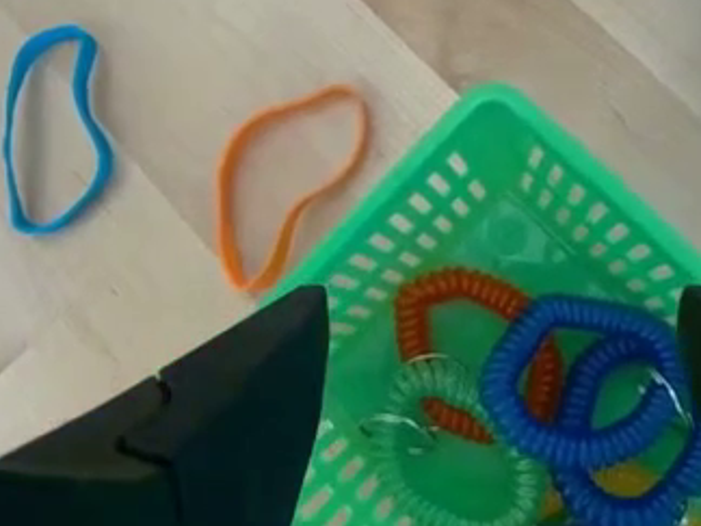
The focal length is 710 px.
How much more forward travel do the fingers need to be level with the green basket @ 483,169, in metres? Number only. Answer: 0.089
